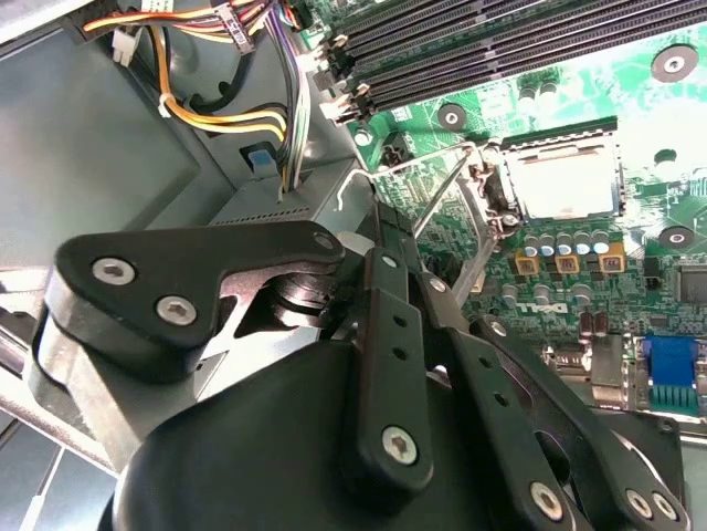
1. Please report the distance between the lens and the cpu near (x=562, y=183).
approximately 17.5 cm
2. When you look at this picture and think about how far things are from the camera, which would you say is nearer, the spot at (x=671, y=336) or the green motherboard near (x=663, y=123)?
the green motherboard near (x=663, y=123)
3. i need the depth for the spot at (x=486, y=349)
approximately 9.9 cm
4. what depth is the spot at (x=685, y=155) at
approximately 15.5 cm
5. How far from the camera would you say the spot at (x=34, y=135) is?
approximately 19.2 cm
